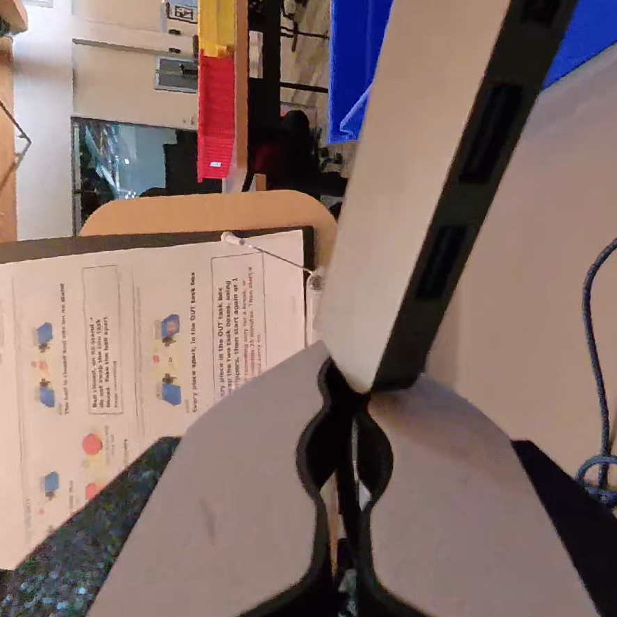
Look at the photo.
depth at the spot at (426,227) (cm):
8.2
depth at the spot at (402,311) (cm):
8.9
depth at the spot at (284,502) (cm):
7.9
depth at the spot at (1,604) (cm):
6.5
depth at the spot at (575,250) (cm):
29.2
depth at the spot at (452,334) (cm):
42.6
